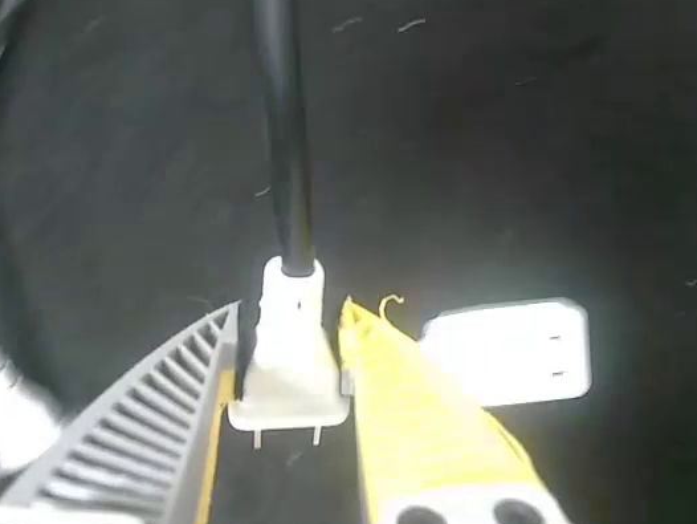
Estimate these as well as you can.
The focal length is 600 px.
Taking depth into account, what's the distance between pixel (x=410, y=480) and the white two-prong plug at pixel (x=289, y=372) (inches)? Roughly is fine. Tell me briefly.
Around 2 inches, point to point.
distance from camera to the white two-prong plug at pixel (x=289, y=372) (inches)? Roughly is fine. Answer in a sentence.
It's roughly 5 inches from the lens.
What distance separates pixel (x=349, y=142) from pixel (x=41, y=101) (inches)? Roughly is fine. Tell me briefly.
Straight line: 5 inches.
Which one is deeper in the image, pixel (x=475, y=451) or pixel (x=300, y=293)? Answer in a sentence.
Pixel (x=300, y=293) is the farther one.
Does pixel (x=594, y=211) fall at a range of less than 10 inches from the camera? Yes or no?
Yes
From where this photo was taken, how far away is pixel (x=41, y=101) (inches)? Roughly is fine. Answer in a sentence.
I'd say 9 inches.
